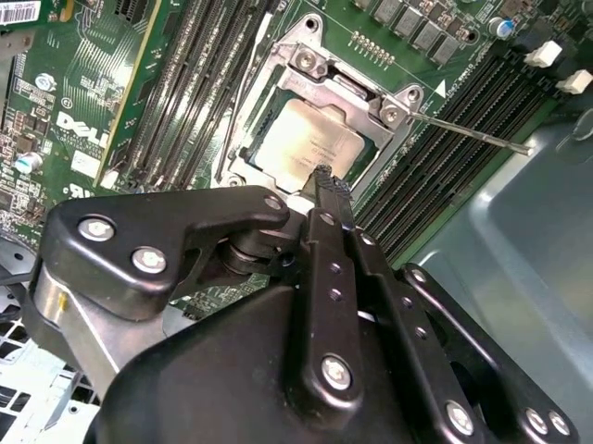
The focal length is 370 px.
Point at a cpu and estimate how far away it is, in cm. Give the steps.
Location: (310, 142)
Edges: (282, 188), (330, 118)
Size in the image = √((330 - 282)² + (188 - 118)²) = 85 px
Actual size ≈ 4.2 cm
Distance from the camera = focal length · actual size / size in the image = 370 · 4.2 / 85 = 18.3 cm
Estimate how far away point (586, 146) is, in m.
0.156
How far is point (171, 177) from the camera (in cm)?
18.9
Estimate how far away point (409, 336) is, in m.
0.081
